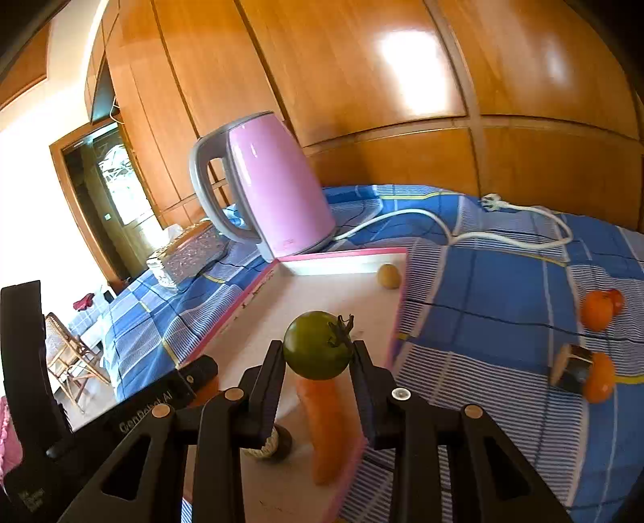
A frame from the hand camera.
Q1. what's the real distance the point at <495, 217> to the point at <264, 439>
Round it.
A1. 16 inches

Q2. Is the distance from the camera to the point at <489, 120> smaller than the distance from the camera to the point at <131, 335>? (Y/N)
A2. Y

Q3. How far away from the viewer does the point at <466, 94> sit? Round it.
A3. 10 inches

